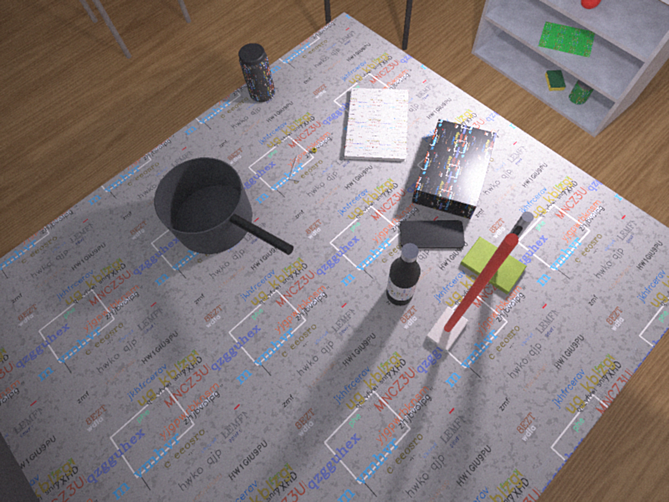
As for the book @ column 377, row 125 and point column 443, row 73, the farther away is point column 443, row 73.
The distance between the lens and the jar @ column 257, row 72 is 114 cm.
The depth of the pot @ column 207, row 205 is 110 cm.
